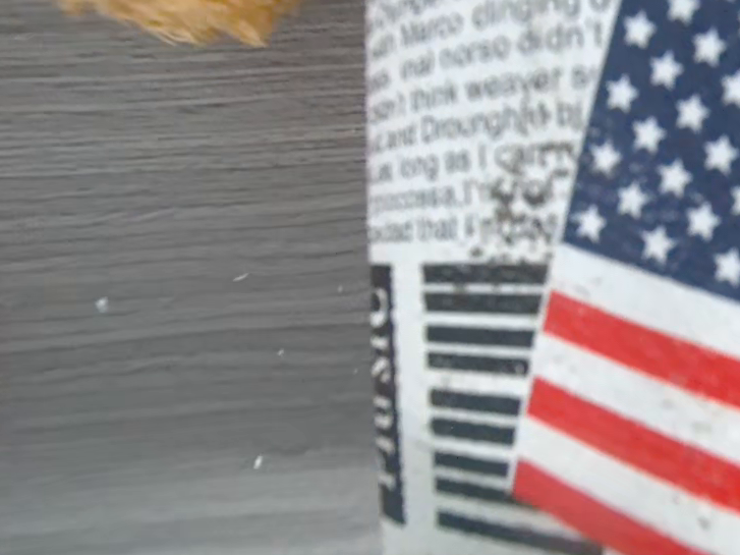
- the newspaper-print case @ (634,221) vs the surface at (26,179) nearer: The newspaper-print case @ (634,221).
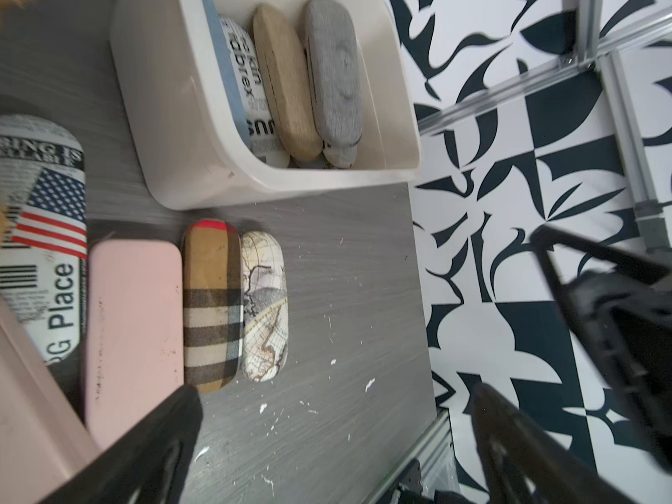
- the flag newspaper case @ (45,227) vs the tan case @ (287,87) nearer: The flag newspaper case.
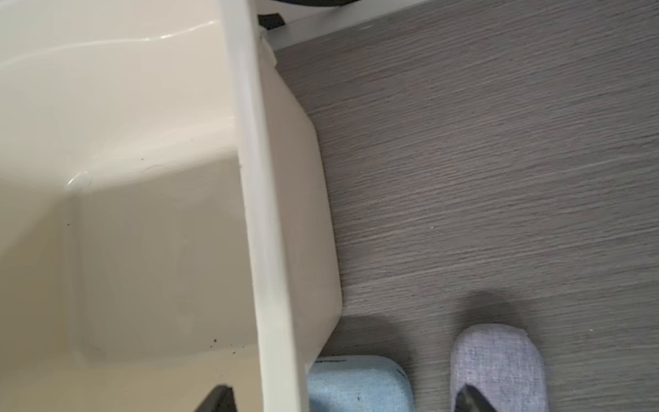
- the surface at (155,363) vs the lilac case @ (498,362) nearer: The lilac case @ (498,362).
